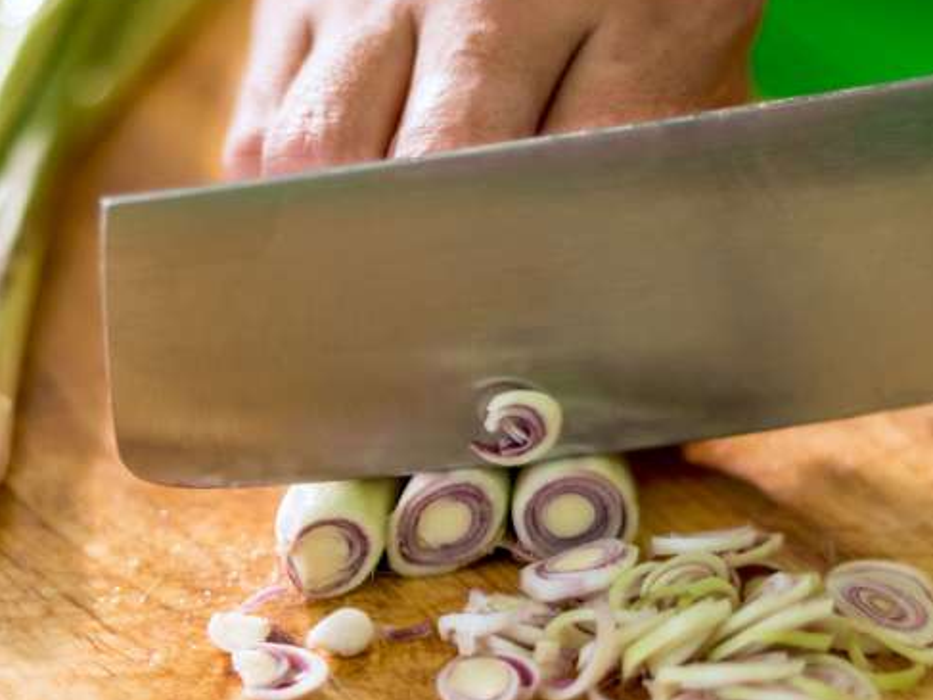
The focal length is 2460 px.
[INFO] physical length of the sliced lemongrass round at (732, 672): 0.018 metres
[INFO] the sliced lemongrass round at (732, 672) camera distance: 0.297 metres
